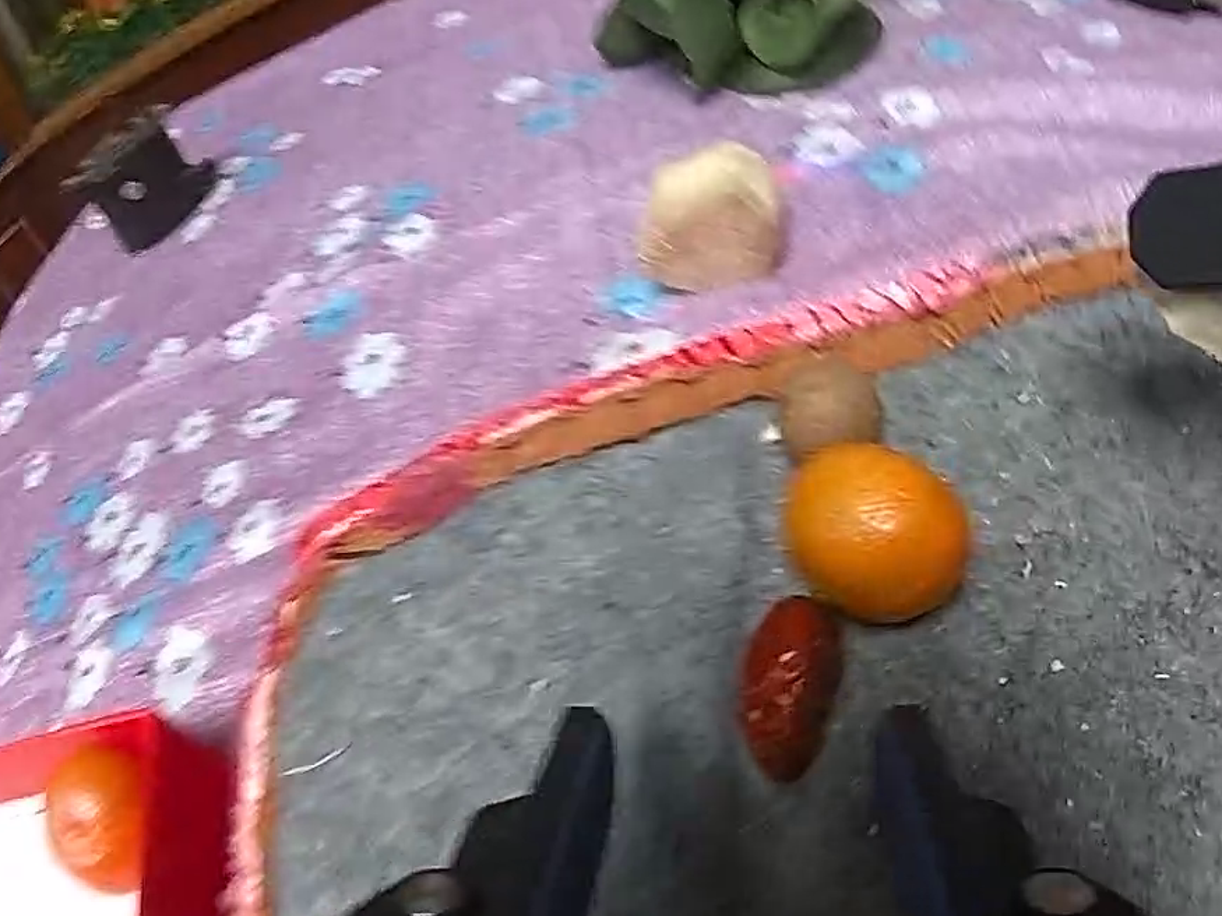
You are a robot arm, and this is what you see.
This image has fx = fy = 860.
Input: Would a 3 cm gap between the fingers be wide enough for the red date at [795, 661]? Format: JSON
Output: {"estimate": true}
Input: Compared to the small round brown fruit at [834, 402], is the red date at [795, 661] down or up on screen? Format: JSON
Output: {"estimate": "down"}
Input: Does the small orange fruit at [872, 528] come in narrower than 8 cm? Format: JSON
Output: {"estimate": true}
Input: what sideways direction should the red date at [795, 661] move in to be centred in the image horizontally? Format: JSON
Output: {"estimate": "left"}
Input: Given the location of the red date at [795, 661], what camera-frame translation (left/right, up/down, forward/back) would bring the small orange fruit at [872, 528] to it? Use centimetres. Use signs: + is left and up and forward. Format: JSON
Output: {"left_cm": 1, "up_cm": -2, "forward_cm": 0}
